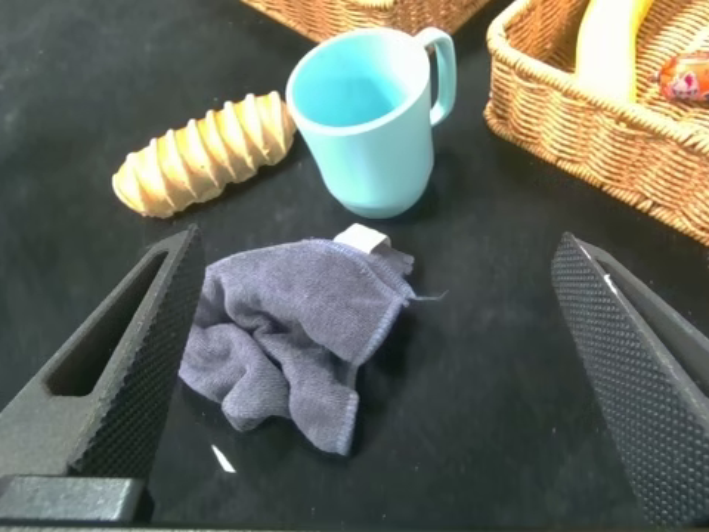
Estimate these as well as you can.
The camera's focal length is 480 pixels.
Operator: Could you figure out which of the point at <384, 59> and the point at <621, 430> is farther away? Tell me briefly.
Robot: Probably the point at <384, 59>.
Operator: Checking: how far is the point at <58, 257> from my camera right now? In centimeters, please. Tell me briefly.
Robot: 37.5 centimetres, roughly.
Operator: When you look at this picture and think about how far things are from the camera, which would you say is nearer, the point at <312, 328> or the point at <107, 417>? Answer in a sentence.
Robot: Pretty sure it's the point at <107, 417>.
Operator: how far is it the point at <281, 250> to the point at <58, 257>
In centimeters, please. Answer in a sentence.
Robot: It comes to 22.7 centimetres.
